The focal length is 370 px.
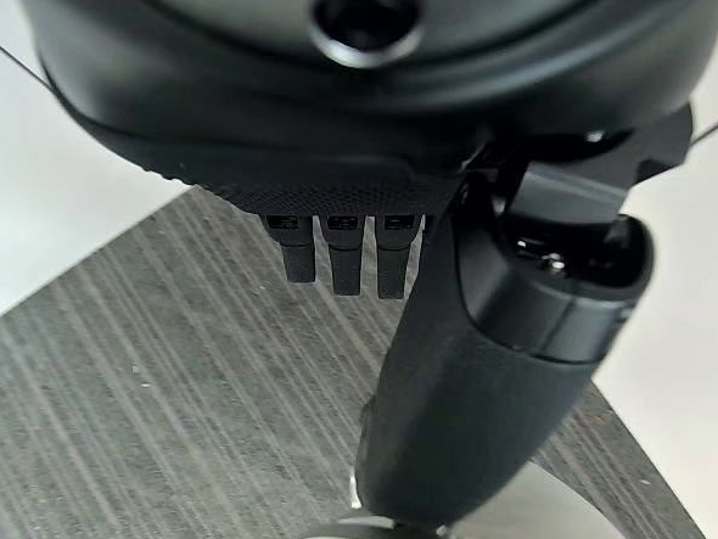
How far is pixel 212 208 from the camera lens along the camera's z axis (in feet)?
2.00

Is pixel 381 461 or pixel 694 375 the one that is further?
pixel 694 375

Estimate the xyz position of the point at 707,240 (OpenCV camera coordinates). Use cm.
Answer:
(24.9, -2.1, 25.2)

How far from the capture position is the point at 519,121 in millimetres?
50

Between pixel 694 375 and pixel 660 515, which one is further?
pixel 660 515

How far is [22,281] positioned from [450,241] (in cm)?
74.8

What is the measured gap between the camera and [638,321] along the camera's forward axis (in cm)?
37.0

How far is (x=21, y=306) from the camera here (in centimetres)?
61.2

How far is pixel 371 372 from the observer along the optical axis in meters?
0.56

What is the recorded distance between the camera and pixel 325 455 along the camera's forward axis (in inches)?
21.40

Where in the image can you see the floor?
(116,392)

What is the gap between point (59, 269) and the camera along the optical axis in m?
0.61

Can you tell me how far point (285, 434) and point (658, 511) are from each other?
54.9 cm

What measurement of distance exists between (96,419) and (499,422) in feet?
2.29

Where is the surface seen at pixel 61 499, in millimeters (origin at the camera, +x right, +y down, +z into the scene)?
(-453, 351, 564)

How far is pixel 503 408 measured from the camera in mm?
62

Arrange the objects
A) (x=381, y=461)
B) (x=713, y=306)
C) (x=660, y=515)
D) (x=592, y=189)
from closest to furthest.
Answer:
(x=592, y=189) < (x=381, y=461) < (x=713, y=306) < (x=660, y=515)

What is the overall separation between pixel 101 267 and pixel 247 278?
236mm
